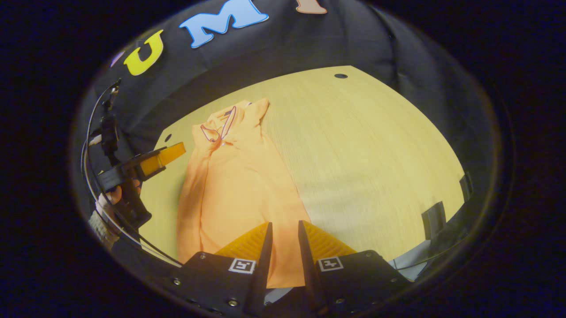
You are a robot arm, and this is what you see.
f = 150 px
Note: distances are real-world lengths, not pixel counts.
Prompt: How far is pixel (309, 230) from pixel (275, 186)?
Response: Approximately 12.5 centimeters.

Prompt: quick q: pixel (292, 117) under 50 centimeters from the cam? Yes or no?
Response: yes

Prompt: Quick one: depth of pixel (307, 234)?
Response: I'd estimate 11.4 centimeters.

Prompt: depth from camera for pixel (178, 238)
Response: Its depth is about 20.4 centimeters.

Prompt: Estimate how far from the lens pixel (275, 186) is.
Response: Somewhere near 23.8 centimeters.

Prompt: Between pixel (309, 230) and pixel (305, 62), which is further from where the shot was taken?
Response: My answer is pixel (305, 62).

